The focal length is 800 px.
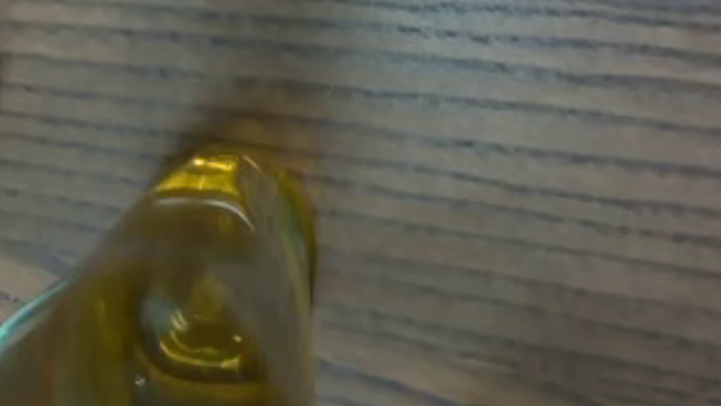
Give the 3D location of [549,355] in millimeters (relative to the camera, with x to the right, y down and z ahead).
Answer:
(45, 38, 214)

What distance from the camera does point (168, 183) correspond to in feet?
0.638

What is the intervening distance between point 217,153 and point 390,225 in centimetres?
4.6

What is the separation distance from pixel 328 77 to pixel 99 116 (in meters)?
0.058

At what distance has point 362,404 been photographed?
0.213m

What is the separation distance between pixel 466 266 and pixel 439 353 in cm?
2.3

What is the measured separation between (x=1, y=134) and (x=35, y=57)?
2.2cm

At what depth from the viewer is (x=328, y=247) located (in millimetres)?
205

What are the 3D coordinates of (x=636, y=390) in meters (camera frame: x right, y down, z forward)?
(0.066, 0.046, 0.217)

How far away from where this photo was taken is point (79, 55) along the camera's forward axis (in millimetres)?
191

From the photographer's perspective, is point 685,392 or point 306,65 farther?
point 685,392

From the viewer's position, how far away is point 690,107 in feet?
0.671

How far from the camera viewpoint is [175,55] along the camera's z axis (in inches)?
7.59

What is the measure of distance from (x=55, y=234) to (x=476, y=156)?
0.108 meters

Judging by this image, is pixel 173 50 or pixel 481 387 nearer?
pixel 173 50

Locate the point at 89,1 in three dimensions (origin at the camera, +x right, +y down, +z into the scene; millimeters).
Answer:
(-67, -50, 188)

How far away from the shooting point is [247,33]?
19.3 cm

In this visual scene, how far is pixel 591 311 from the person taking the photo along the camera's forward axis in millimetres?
212

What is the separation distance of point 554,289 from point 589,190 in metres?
0.026

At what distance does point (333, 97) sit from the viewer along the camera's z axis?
0.198m
